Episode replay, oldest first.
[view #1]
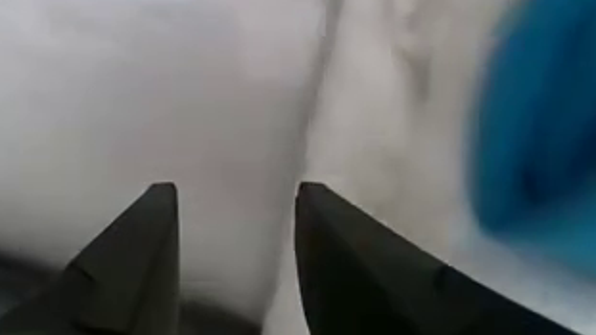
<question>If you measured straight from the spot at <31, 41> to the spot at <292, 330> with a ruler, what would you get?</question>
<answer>about 0.106 meters</answer>
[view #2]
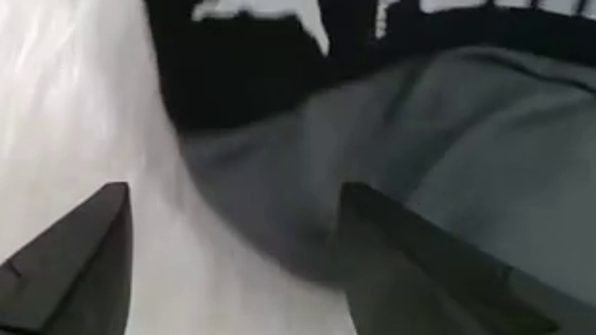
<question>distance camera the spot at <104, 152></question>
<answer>about 0.152 meters</answer>
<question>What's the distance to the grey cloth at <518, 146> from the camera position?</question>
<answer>about 0.158 meters</answer>
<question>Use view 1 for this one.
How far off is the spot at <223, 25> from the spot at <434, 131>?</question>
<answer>about 0.062 meters</answer>
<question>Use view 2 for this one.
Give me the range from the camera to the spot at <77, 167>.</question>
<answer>about 0.151 meters</answer>
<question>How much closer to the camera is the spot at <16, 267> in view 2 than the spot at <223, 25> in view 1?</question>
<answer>0.094 meters</answer>
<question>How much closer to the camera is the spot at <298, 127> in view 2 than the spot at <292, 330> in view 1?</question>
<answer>0.026 meters</answer>
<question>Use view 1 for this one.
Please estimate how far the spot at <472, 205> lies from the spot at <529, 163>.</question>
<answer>about 0.019 meters</answer>
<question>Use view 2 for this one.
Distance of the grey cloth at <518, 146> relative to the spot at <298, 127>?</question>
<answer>about 0.052 meters</answer>
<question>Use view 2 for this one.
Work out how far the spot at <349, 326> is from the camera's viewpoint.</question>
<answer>about 0.162 meters</answer>
